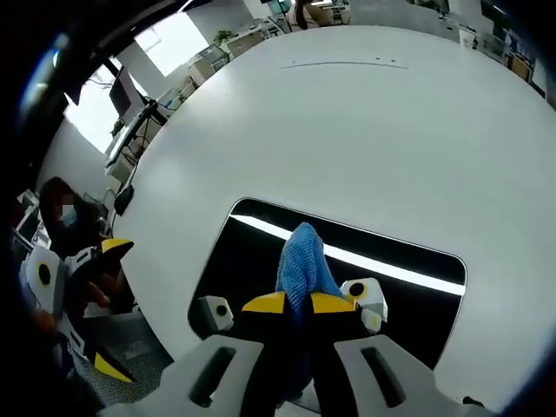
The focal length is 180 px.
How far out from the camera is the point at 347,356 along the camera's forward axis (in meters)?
0.049

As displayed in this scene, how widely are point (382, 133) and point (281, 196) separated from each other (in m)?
0.135

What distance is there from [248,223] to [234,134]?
170 mm

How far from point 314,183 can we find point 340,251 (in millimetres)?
71

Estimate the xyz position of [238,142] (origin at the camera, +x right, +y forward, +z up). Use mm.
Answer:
(-72, 253, 103)

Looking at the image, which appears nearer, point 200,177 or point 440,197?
point 440,197

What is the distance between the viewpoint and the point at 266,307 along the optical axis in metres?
0.082

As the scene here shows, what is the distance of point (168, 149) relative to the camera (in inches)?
14.57

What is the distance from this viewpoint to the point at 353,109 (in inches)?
8.04

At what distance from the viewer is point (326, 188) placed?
0.167 m

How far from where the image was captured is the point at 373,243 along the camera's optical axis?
0.414ft

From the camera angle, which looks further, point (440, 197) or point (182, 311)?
point (182, 311)

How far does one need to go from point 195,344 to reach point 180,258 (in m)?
0.109

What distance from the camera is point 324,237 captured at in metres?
0.143

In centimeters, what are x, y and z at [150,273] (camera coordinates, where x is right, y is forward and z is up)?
(-20.9, 21.1, -9.5)

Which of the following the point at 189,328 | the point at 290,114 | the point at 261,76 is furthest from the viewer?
the point at 261,76

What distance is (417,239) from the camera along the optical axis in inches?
4.60

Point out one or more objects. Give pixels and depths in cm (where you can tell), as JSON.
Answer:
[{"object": "white desk", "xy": [347, 130], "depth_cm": 19.0}, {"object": "blue cleaning cloth", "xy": [302, 261], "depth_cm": 10.6}, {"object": "dark mirror", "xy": [391, 295]}]
